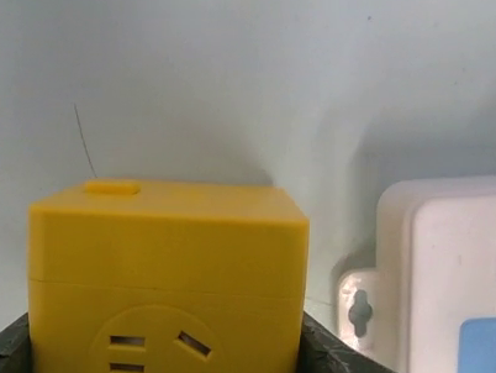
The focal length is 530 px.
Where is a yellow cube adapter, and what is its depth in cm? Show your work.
Location: (169, 261)
Endpoints: (30, 319), (299, 333)
Span in the image = √((299 − 30)² + (333 − 319)²) = 269 px
Actual span ≈ 5.6 cm
Depth = focal length × actual span / span in the image = 530 × 5.6 / 269 = 11.0 cm
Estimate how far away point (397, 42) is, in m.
0.15
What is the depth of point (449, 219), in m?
0.13
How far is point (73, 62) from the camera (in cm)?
15.9
